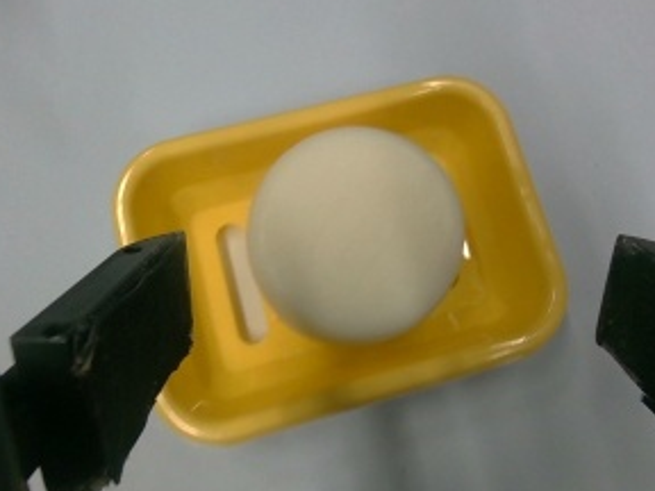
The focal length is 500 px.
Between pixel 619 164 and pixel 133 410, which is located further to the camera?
pixel 619 164

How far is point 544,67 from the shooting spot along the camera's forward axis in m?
0.20

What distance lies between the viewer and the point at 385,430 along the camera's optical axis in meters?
0.18

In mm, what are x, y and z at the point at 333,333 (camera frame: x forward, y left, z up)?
(138, -2, -24)

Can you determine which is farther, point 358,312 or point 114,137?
point 114,137

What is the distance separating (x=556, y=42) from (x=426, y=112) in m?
0.08

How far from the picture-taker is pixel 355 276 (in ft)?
0.45

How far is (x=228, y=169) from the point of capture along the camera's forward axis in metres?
0.17

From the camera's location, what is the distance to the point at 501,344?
0.480 ft

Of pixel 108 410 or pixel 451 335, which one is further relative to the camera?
pixel 451 335

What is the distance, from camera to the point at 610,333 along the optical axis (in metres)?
0.09

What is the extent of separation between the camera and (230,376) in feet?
0.55

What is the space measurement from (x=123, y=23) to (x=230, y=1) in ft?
0.14

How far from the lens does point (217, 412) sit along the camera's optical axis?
0.15m

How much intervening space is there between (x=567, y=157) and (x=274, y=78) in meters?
0.12

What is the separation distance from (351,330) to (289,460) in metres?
0.07

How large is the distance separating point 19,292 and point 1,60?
0.09 metres

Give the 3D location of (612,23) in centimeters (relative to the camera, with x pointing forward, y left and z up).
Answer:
(20.4, -12.2, 9.5)

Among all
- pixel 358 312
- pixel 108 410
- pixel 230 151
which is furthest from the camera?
pixel 230 151

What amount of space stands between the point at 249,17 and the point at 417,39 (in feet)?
0.23

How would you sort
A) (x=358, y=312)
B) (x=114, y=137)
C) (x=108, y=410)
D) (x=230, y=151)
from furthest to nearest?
1. (x=114, y=137)
2. (x=230, y=151)
3. (x=358, y=312)
4. (x=108, y=410)

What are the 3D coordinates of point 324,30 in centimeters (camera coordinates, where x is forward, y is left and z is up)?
(20.1, 0.1, 8.8)

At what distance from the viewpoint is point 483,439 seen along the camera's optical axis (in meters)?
0.18
